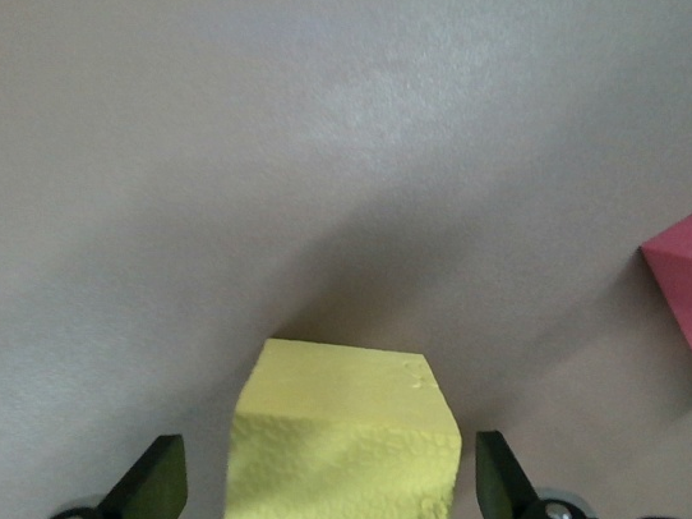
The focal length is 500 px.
The distance from the fingertips to the yellow foam cube at (342,467) is 0.04 metres.
